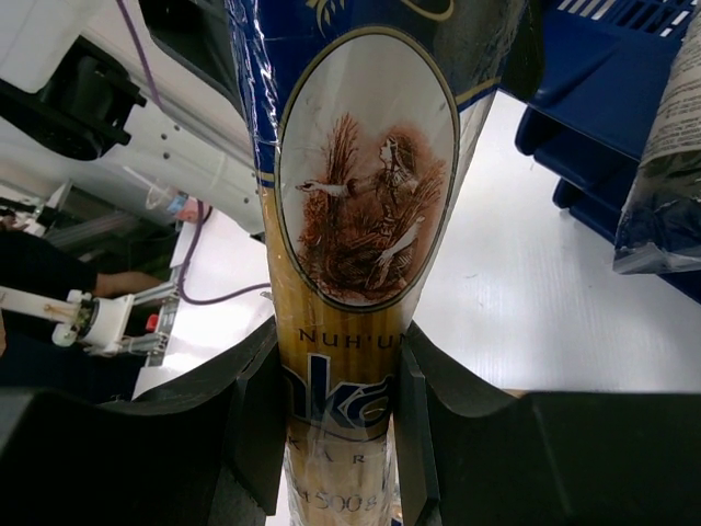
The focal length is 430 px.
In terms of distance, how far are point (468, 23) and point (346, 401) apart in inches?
3.53

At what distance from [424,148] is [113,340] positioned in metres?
1.094

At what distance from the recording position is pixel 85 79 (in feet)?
1.245

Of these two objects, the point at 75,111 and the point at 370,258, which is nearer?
the point at 370,258

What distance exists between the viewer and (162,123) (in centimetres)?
43.6

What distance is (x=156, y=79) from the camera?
64.5 cm

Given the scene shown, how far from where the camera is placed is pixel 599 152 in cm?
33.0

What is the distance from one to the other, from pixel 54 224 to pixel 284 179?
2774 mm

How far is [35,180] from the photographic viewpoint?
248.6cm

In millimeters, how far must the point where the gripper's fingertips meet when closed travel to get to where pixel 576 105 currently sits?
200

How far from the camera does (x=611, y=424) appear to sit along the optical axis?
0.106 ft

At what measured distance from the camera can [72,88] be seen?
1.226ft

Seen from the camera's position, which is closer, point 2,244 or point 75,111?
point 75,111

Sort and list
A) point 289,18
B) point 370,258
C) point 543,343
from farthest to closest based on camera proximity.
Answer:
1. point 543,343
2. point 370,258
3. point 289,18

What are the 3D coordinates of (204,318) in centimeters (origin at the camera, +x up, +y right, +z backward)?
(-11.6, -31.0, -85.1)

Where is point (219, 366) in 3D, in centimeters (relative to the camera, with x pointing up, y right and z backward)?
(-2.2, -3.0, -9.0)

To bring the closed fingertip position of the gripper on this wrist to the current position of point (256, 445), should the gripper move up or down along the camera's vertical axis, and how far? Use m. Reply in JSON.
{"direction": "down", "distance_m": 0.019}

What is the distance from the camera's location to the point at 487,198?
20.93 inches

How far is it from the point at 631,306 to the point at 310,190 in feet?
1.301

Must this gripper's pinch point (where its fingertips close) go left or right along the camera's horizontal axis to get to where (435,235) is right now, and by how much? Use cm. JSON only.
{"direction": "right", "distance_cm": 2.3}

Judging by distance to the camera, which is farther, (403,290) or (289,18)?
(403,290)

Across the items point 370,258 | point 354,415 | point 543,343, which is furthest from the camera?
point 543,343

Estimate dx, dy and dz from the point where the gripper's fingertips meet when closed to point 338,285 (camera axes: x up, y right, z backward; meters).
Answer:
(0.013, 0.001, 0.054)

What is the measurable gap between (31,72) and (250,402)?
38.2 centimetres

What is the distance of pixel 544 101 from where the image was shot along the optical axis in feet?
0.851

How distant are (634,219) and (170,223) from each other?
3.241 meters

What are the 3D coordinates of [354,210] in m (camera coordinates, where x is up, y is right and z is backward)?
(0.010, -0.001, -0.088)
